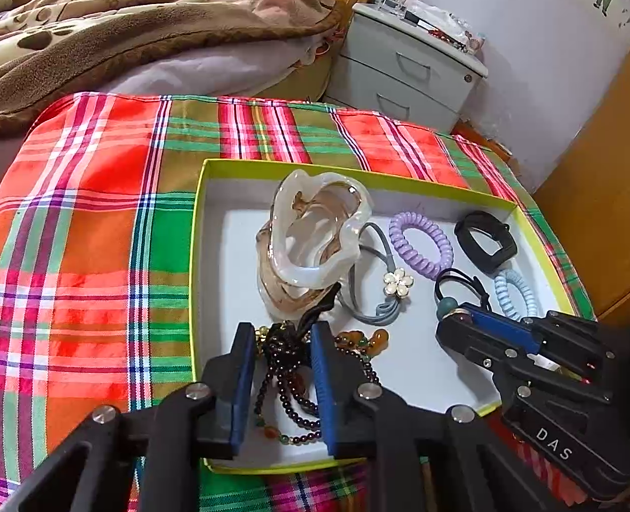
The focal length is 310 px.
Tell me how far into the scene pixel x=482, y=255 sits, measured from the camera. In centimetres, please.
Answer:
approx. 21.4 cm
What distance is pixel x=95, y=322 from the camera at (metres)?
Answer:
approx. 0.115 m
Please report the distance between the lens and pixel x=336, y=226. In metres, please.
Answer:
approx. 0.157 m
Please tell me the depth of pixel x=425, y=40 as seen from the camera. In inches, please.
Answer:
approx. 24.9 in
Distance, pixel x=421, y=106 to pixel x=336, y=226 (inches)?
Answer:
approx. 31.2 in
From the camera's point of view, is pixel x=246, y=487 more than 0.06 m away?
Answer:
yes
